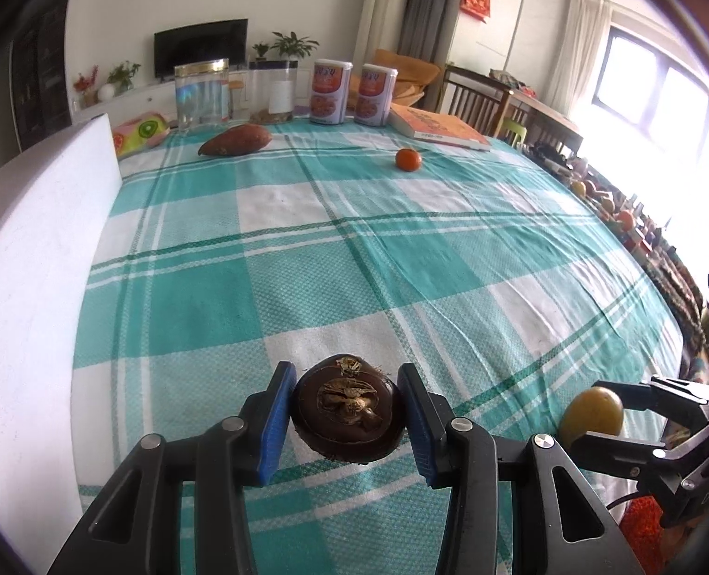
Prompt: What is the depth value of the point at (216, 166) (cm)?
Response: 29.0

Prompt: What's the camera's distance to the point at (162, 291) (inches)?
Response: 6.5

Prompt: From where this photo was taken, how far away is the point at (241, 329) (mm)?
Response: 159

